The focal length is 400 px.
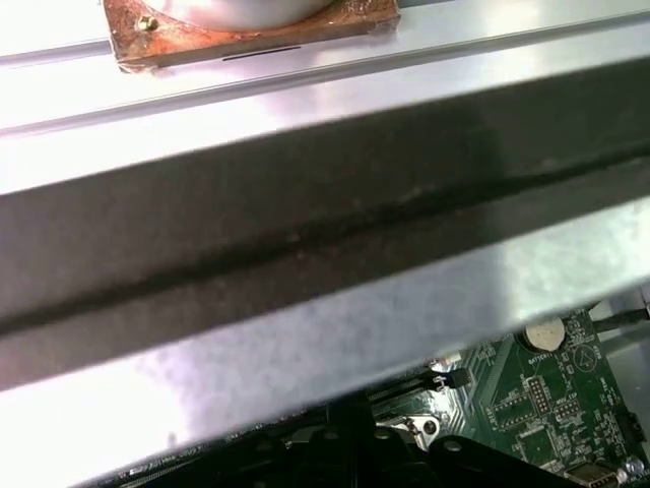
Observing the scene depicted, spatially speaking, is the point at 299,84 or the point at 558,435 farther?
the point at 299,84

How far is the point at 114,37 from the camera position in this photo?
0.202 m

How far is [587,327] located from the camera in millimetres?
194

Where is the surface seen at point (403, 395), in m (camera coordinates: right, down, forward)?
(0.034, 0.062, 0.170)

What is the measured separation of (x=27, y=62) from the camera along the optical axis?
202 millimetres

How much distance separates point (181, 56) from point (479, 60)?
0.568 feet

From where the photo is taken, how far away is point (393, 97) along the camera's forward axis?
22.8 cm

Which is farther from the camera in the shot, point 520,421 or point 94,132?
point 94,132

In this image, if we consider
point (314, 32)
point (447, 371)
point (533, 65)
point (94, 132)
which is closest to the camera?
point (447, 371)

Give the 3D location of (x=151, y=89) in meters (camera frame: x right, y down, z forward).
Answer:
(-0.089, -0.082, 0.208)

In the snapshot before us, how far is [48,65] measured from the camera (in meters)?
0.203

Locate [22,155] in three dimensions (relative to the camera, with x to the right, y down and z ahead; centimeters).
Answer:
(-14.5, -4.5, 19.3)

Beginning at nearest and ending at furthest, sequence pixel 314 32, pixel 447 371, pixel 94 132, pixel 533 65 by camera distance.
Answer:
pixel 447 371
pixel 94 132
pixel 314 32
pixel 533 65

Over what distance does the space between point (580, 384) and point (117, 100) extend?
0.267 m

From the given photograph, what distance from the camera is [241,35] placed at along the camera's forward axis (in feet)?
0.699

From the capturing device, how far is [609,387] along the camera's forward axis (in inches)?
7.45

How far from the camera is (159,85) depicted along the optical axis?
0.687ft

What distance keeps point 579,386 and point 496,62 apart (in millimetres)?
187

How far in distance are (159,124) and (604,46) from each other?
0.279 m

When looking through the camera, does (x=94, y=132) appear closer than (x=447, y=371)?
No

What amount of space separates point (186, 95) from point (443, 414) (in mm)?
200

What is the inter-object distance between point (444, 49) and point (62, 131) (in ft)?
0.707

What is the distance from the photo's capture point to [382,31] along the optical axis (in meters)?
0.235
